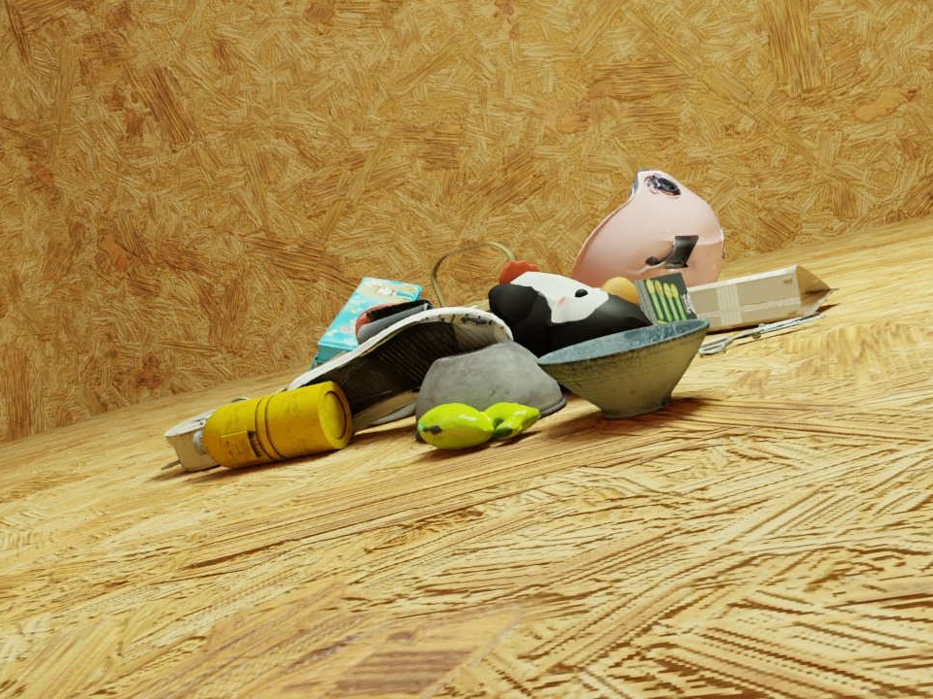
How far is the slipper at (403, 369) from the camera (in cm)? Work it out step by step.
Edges: (288, 388), (513, 339)
Real size across the line of sight ~ 24.0 cm
Size in pixels = sqrt((513 - 288)**2 + (388 - 339)**2) = 230 px
Focal length ~ 890 px
Distance from the camera = focal length * real size / size in pixels = 890 * 24.0 / 230 = 92.9 cm
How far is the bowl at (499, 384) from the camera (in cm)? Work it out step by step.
Edges: (415, 402), (565, 398)
Real size across the line of sight ~ 14.0 cm
Size in pixels = sqrt((565 - 415)**2 + (402 - 398)**2) = 150 px
Distance from the camera = focal length * real size / size in pixels = 890 * 14.0 / 150 = 83.1 cm
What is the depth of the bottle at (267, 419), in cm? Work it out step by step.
Edges: (202, 441), (350, 412)
Real size across the line of sight ~ 15.6 cm
Size in pixels = sqrt((350 - 202)**2 + (441 - 412)**2) = 151 px
Distance from the camera = focal length * real size / size in pixels = 890 * 15.6 / 151 = 91.9 cm
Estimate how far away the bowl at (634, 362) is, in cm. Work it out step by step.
Edges: (539, 366), (709, 324)
Real size across the line of sight ~ 13.7 cm
Size in pixels = sqrt((709 - 539)**2 + (366 - 324)**2) = 175 px
Distance from the camera = focal length * real size / size in pixels = 890 * 13.7 / 175 = 69.7 cm
